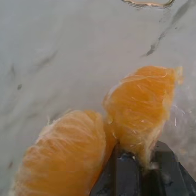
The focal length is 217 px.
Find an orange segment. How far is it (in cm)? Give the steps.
Location: (142, 108)
Endpoints: (121, 147), (154, 66)
Apparent size = √((154 - 121)² + (147 - 66)²) = 87 px
Real size ≈ 3.5 cm
Depth = focal length × real size / apparent size = 217 × 3.5 / 87 = 8.7 cm
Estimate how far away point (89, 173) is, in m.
0.076
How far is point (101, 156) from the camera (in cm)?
7.8
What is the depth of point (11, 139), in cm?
10.6
